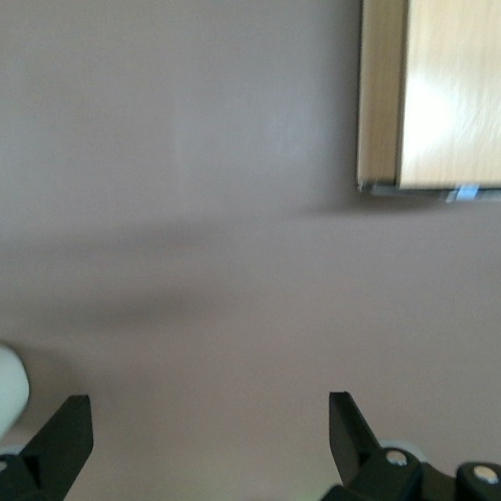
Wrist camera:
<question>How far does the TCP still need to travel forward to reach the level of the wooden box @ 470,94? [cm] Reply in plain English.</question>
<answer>I'd say 28.1 centimetres.</answer>
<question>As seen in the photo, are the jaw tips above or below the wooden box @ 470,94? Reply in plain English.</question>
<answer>The jaw tips appear below the wooden box @ 470,94 in the photo.</answer>
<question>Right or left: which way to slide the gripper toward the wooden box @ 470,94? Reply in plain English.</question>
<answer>Going by the photo, right.</answer>
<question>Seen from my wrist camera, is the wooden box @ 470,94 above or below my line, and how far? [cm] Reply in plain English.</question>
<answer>Jog 18.1 centimetres up.</answer>
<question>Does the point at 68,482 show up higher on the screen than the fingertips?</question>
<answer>No.</answer>
